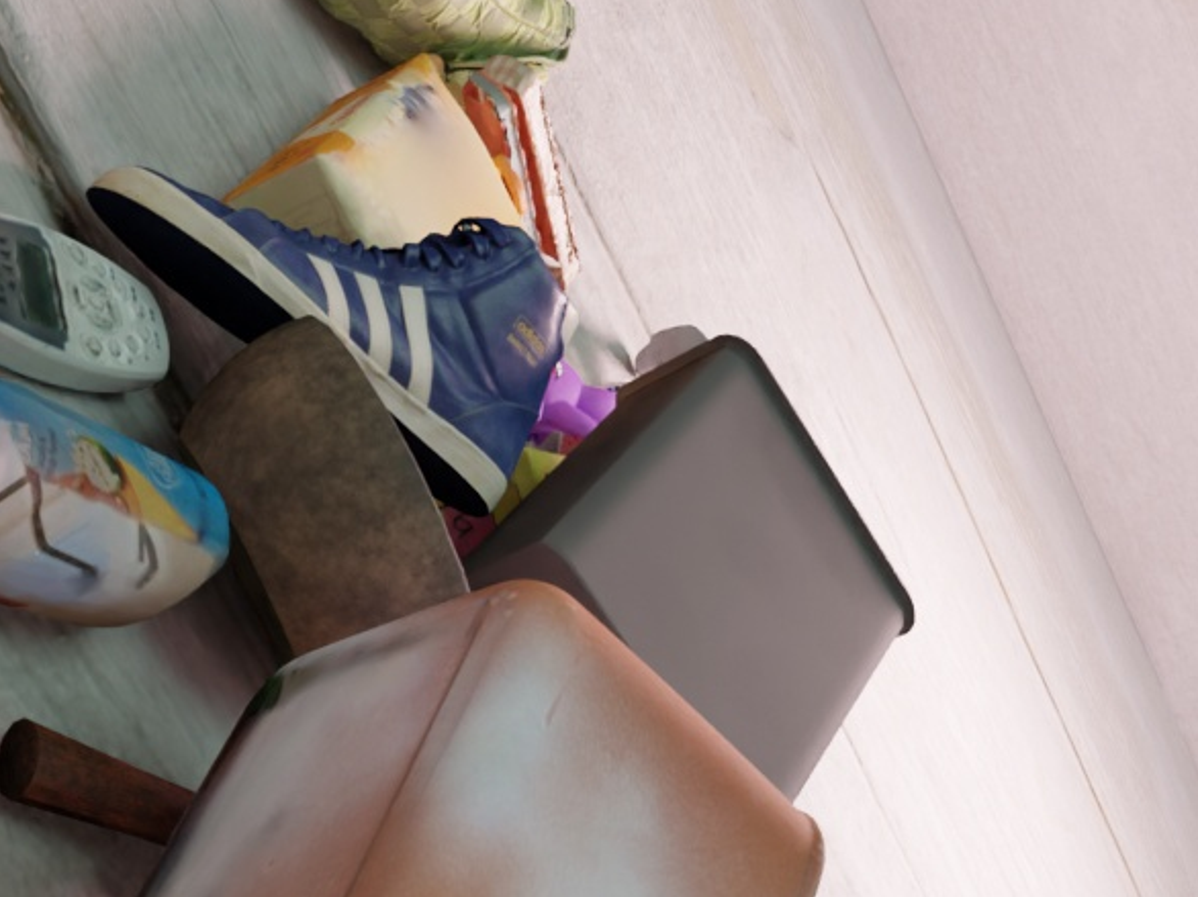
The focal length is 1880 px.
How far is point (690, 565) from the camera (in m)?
0.884
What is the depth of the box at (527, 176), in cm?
112.7
